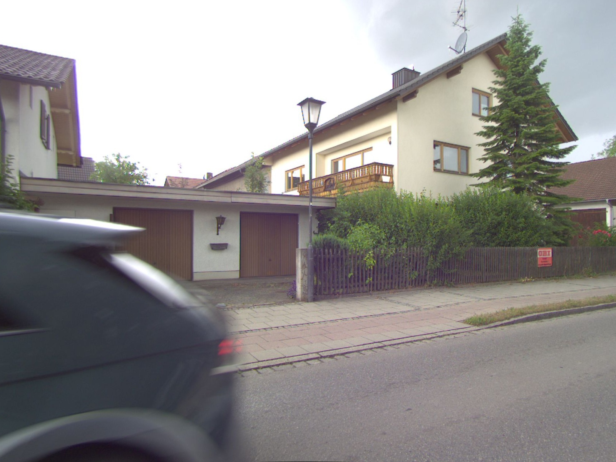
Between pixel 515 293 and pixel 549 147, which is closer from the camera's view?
pixel 515 293

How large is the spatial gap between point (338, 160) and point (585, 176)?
2714 centimetres

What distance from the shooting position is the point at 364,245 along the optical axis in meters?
9.14

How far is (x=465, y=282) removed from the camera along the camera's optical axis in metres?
10.8

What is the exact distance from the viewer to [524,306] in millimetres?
7439

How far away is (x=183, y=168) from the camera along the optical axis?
2396 centimetres

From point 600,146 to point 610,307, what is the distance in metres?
44.3

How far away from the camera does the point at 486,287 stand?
10.1 metres

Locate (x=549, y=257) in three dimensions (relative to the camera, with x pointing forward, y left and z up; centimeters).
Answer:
(1316, -839, -90)

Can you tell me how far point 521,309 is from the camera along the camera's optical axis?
719cm

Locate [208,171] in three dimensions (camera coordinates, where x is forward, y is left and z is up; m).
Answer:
(56.64, 14.81, 8.52)

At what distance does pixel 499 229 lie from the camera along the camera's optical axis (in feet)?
42.1

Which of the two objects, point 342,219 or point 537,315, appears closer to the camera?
point 537,315

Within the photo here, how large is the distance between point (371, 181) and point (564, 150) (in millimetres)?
7767

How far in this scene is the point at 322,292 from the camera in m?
8.44

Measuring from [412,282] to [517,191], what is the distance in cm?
591

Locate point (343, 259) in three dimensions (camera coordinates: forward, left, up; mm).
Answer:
(8851, -830, -633)

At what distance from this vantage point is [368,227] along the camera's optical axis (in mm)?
10336

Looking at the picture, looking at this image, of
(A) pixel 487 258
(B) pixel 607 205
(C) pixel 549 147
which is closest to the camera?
(A) pixel 487 258

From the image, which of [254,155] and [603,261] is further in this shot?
[254,155]

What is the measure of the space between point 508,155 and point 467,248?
6388 millimetres

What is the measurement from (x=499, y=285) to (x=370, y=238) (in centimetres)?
394

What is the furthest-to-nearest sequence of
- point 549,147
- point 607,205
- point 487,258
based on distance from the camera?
point 607,205 > point 549,147 > point 487,258
